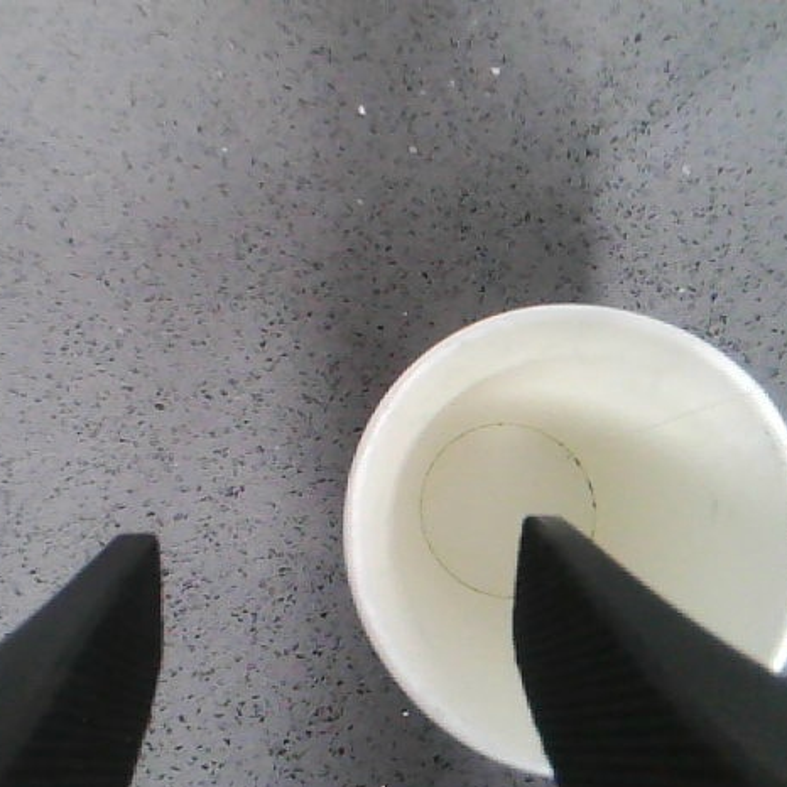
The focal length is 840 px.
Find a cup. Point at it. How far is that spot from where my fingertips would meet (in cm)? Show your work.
Where the fingertips would meet: pixel (336, 580), depth ≈ 12.0 cm
Cup: pixel (598, 417), depth ≈ 22.5 cm
Forward = object depth - fingertip depth = 22.5 - 12.0 = 10.5 cm
Right of the fingertips ≈ 7.0 cm
Down from the fingertips ≈ -1.7 cm
Total distance = sqrt(forward^2 + right^2 + down^2) = sqrt(10.5^2 + 7.0^2 + (-1.7)^2) = 12.7 cm
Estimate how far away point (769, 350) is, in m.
0.290
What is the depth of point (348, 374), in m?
0.305
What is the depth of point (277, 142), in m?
0.324
